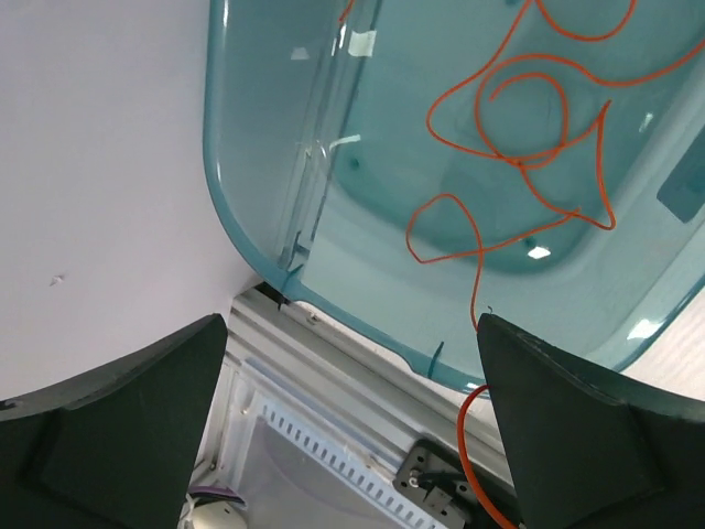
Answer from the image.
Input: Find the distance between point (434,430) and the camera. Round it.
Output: 36 cm.
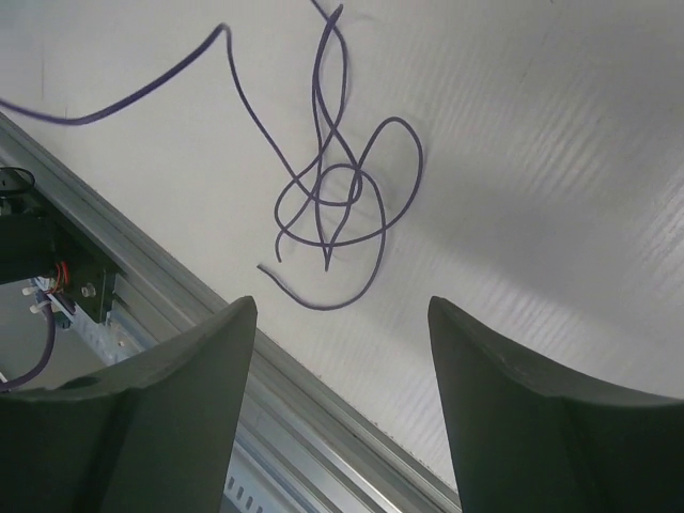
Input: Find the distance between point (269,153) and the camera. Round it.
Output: 24 cm.
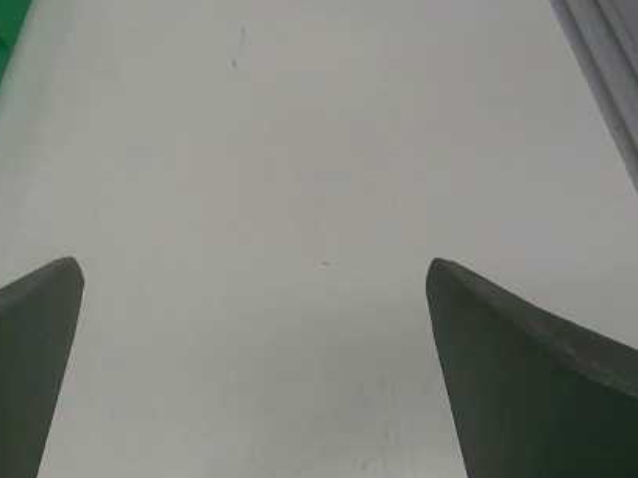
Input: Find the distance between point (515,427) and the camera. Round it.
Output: 10 cm.
